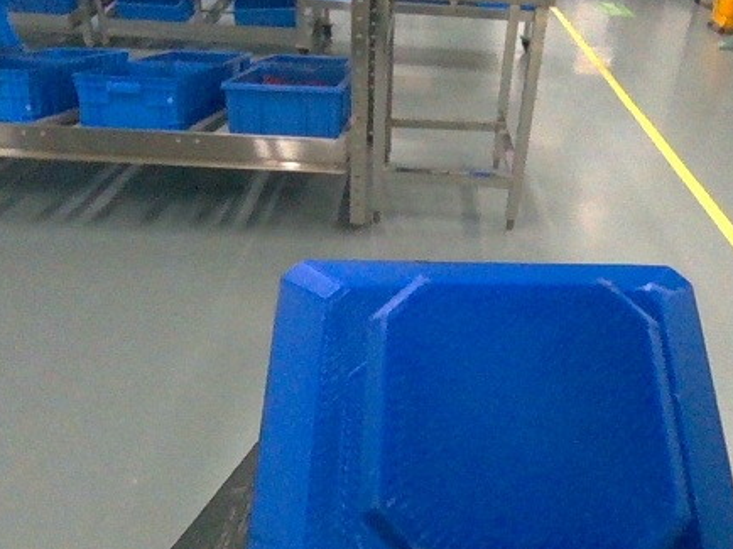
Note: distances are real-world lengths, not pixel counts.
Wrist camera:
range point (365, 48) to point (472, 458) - 81.4 inches
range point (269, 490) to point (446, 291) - 1.0 inches
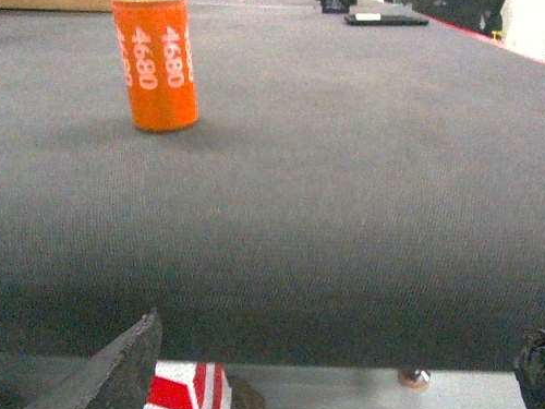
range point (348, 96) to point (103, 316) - 11.4 inches
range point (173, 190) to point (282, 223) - 2.4 inches
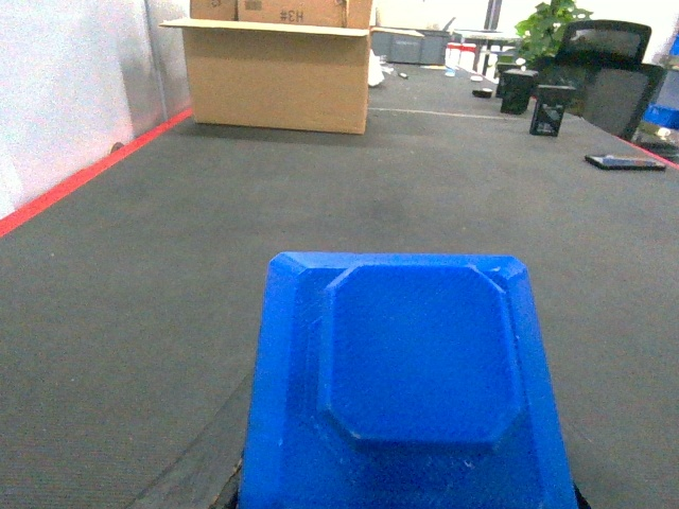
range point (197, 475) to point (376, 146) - 41.2 inches
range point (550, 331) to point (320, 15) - 36.3 inches
